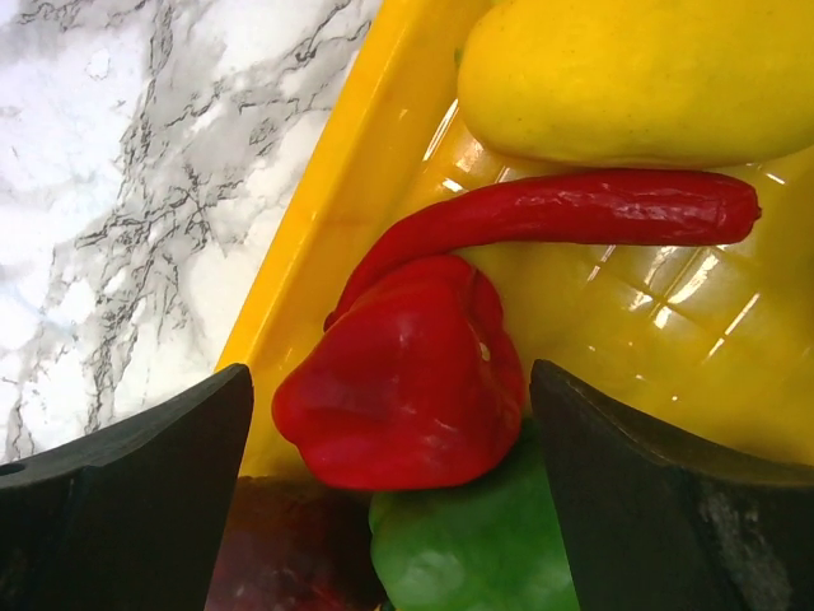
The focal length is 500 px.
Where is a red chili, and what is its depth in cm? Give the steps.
Position in the image: (572, 210)
Edge pixels: (361, 261), (752, 187)
Apparent span = sqrt((752 - 361)^2 + (261 - 187)^2) = 398 px
Physical span: about 13.2 cm
Depth = focal length * physical span / apparent span = 500 * 13.2 / 398 = 16.6 cm
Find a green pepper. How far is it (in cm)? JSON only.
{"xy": [471, 541], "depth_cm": 15.1}
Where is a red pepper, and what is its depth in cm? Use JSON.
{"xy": [407, 369], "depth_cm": 14.3}
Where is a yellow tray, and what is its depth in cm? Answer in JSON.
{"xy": [333, 205], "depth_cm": 15.0}
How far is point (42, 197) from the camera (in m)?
0.243
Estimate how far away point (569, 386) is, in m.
0.118
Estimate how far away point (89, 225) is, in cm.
24.0
